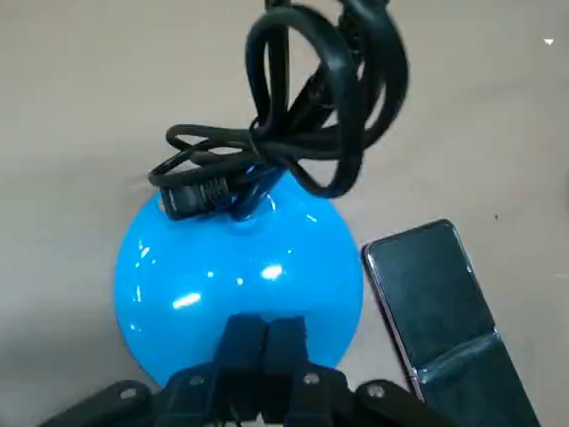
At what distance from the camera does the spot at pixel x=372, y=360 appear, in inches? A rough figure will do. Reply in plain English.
Measured from the camera, the spot at pixel x=372, y=360 is 9 inches away.
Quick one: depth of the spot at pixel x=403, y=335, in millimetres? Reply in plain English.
The spot at pixel x=403, y=335 appears at a camera distance of 231 millimetres.
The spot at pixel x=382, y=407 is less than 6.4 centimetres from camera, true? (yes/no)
No.
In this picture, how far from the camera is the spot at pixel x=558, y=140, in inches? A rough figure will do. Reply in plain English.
Looking through the camera, the spot at pixel x=558, y=140 is about 13 inches away.
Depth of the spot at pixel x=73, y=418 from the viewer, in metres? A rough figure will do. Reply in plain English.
From the viewpoint of this photo, the spot at pixel x=73, y=418 is 0.09 metres away.
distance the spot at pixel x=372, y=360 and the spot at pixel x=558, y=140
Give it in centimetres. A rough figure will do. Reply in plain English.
The real-world distance between the spot at pixel x=372, y=360 and the spot at pixel x=558, y=140 is approximately 27 centimetres.
